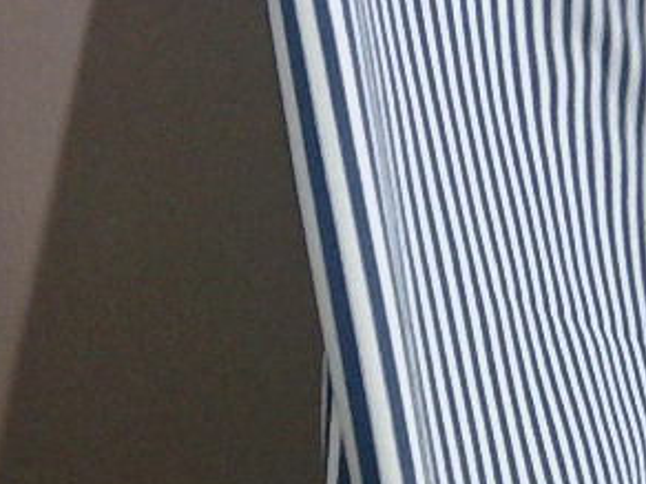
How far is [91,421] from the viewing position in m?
0.244

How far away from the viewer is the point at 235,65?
26.5 centimetres

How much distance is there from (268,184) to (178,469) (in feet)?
0.242

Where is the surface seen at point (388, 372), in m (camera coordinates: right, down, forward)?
(0.011, 0.021, 0.168)

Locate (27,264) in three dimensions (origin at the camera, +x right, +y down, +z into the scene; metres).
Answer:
(-0.069, 0.005, 0.246)

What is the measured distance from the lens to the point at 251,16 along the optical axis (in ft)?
0.876

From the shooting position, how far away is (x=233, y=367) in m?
0.254

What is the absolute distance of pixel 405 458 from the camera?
6.32 inches

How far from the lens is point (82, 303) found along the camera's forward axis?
0.248m

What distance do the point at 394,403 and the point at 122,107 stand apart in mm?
124

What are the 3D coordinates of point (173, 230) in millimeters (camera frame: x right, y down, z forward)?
(-37, -3, 256)

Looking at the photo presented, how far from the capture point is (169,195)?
257mm

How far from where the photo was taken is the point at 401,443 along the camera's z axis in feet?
0.528

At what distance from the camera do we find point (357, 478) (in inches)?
6.26
